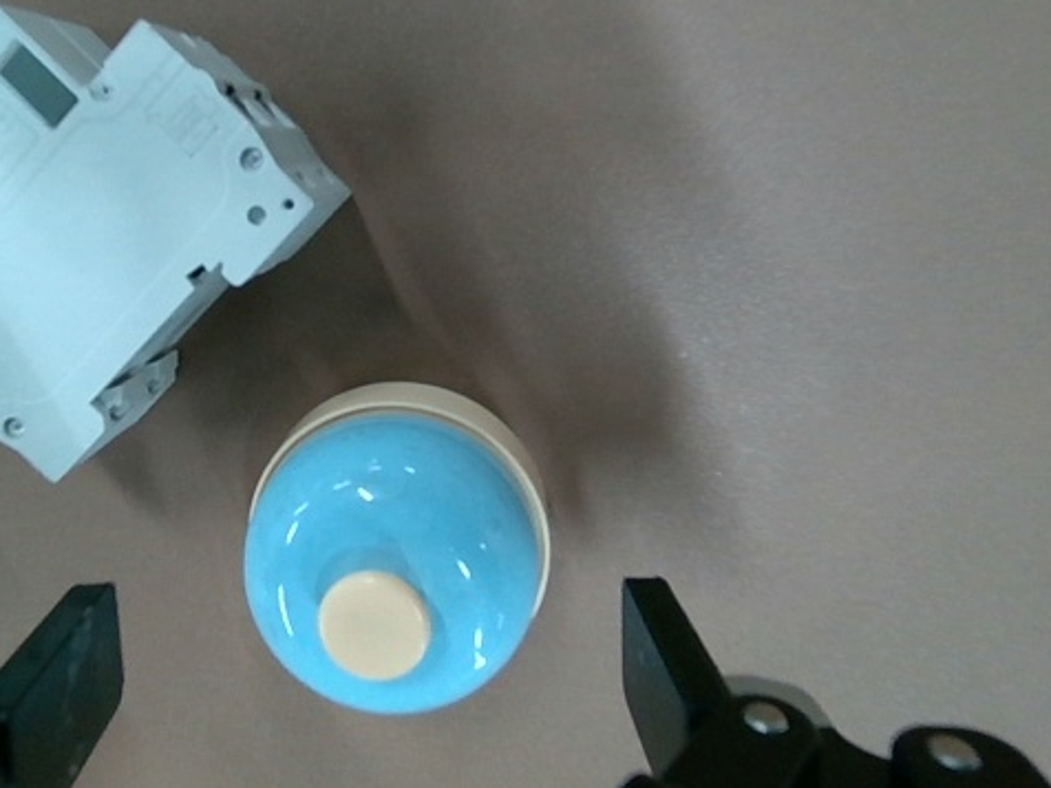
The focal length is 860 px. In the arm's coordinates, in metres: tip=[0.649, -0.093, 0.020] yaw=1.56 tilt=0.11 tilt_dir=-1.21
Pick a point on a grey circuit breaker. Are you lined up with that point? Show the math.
Grey circuit breaker: pixel (82, 248)
Going straight down, the gripper lands at: (370, 594)
Offset right in the image ≈ -0.048 m
Offset up in the image ≈ 0.067 m
Image right, in the arm's axes = (cos(yaw), sin(yaw)) = (cos(1.56), sin(1.56)) = (0.011, 1.000)
Image up, in the arm's axes = (-sin(yaw), cos(yaw)) = (-1.000, 0.011)
Move = offset right * image right + offset up * image up = -0.048 * (0.011, 1.000) + 0.067 * (-1.000, 0.011) = (-0.068, -0.047) m
New position = tip + move = (0.649, -0.093) + (-0.068, -0.047) = (0.581, -0.140) m
Length of the move = sqrt((-0.068)^2 + (-0.047)^2) = 0.083 m
Lined up (within 0.02 m)? 0.083 >= 0.02, so no
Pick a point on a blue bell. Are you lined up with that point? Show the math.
Blue bell: pixel (394, 550)
Going straight down, the gripper lands at: (370, 594)
Offset right in the image ≈ 0.006 m
Offset up in the image ≈ 0.014 m
Image right, in the arm's axes = (cos(yaw), sin(yaw)) = (cos(1.56), sin(1.56)) = (0.011, 1.000)
Image up, in the arm's axes = (-sin(yaw), cos(yaw)) = (-1.000, 0.011)
Move = offset right * image right + offset up * image up = 0.006 * (0.011, 1.000) + 0.014 * (-1.000, 0.011) = (-0.014, 0.006) m
New position = tip + move = (0.649, -0.093) + (-0.014, 0.006) = (0.635, -0.087) m
Length of the move = sqrt((-0.014)^2 + 0.006^2) = 0.015 m
Lined up (within 0.02 m)? 0.015 < 0.02, so yes
